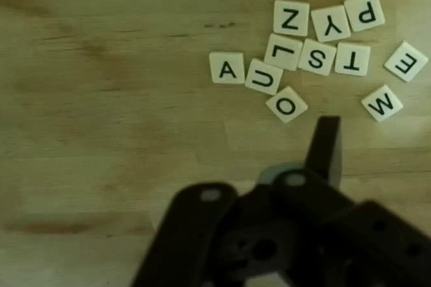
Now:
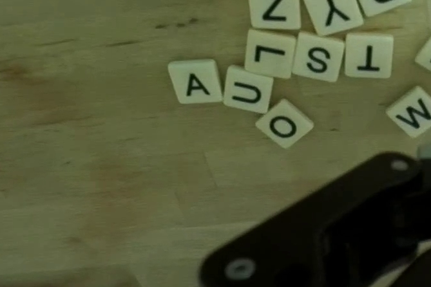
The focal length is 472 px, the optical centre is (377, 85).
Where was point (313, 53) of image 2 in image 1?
[314, 53]
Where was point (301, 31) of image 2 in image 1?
[307, 37]
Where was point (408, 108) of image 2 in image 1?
[377, 99]
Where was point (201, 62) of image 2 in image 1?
[233, 54]
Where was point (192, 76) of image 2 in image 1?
[225, 63]
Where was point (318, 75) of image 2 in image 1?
[315, 70]
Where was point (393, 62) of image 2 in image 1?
[369, 65]
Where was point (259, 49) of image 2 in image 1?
[276, 47]
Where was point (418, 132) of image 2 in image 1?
[383, 118]
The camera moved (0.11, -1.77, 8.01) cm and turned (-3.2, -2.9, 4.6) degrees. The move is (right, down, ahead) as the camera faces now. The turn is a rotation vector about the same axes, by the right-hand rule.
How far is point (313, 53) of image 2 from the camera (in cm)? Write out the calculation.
Same point in image 1: (314, 53)
Lens distortion: small
Corrected for the turn = (314, 53) rotated by (3.2, 2.9, -4.6) degrees = (334, 31)
Shift in y = 31 − 53 = -22 px
Pixels from centre = 31 − 85 = -54 px
Depth = (focal length × move down − pixels from centre × move ahead) ÷ shift = (472 × (-1.77) − (-54) × 8.01) ÷ (-22) = (-835.44 − (-432.54)) ÷ (-22) = -402.9 ÷ (-22) = 18.3 cm
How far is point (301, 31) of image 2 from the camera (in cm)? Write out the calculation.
Same point in image 1: (307, 37)
Lens distortion: small
Corrected for the turn = (307, 37) rotated by (3.2, 2.9, -4.6) degrees = (326, 15)
Shift in x = 326 − 301 = 25 px
Pixels from centre = 326 − 377 = -51 px
Depth = (focal length × move right − pixels from centre × move ahead) ÷ shift = (472 × 0.11 − (-51) × 8.01) ÷ 25 = (51.92 − (-408.51)) ÷ 25 = 460.43 ÷ 25 = 18.4 cm
